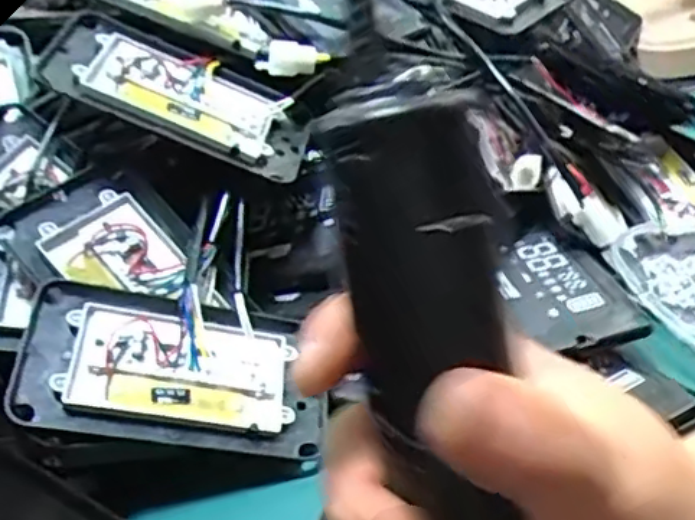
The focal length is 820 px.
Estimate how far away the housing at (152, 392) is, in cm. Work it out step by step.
Edges: (18, 351), (327, 406)
Physical size ≈ 16.6 cm
Size in pixels = √((327 − 18)² + (406 − 351)²) = 314 px
Depth = focal length × physical size / size in pixels = 820 × 16.6 / 314 = 43.4 cm
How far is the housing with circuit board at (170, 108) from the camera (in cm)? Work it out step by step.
Edges: (49, 43), (306, 149)
Physical size ≈ 17.4 cm
Size in pixels = √((306 − 49)² + (149 − 43)²) = 278 px
Depth = focal length × physical size / size in pixels = 820 × 17.4 / 278 = 51.3 cm
